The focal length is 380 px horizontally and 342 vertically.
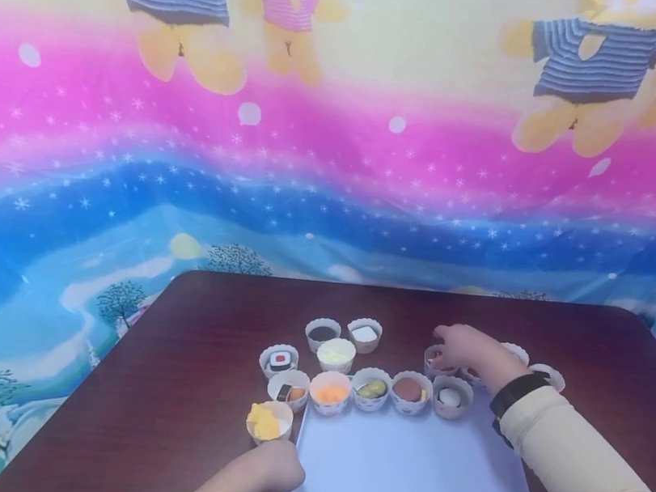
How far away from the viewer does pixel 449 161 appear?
631 millimetres

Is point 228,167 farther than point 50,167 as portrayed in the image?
Yes

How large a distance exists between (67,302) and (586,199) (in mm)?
888

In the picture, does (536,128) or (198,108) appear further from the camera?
(198,108)

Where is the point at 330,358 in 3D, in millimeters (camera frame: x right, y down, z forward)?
(4, 206, 622)

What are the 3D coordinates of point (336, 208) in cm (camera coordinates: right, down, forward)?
(1.7, -7.9, 74.0)

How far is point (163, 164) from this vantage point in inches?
29.36

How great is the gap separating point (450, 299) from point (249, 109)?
59.0cm

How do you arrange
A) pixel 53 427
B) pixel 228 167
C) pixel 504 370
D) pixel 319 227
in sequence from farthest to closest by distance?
pixel 319 227 > pixel 228 167 > pixel 53 427 > pixel 504 370

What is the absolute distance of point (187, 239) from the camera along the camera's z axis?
0.853 meters

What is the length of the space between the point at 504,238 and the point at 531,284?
5.91 inches

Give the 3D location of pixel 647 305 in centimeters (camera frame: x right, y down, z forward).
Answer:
(70.7, 14.7, 76.1)

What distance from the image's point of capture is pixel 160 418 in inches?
22.19

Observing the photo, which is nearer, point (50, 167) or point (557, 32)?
point (557, 32)

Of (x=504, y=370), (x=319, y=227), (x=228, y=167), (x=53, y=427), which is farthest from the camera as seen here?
(x=319, y=227)

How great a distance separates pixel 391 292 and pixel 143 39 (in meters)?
0.667

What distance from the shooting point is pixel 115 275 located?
0.733 m

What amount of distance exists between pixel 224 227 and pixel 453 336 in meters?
0.509

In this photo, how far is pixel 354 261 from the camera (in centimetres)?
77.6

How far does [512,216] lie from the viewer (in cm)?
67.7

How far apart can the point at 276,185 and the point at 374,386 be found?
0.426 meters

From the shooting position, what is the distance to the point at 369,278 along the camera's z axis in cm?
82.2

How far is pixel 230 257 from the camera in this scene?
857mm
